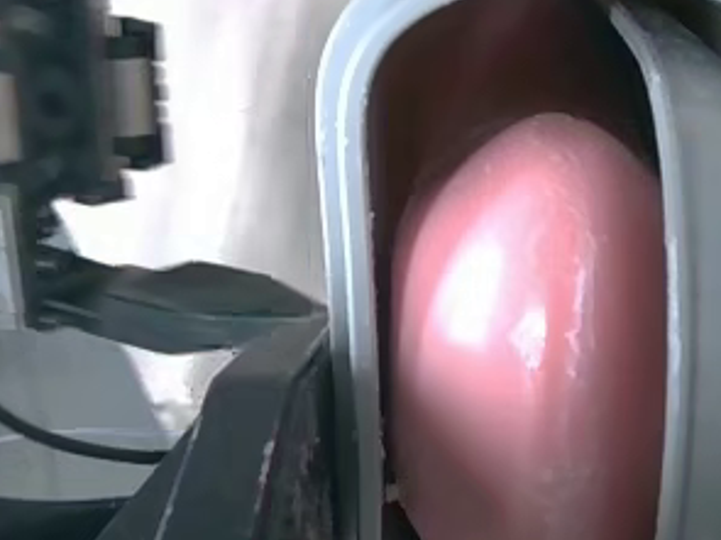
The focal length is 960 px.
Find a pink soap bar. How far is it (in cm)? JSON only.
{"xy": [529, 360], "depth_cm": 6.6}
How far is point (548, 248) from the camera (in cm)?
6.7
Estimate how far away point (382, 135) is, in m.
0.080
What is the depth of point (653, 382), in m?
0.068
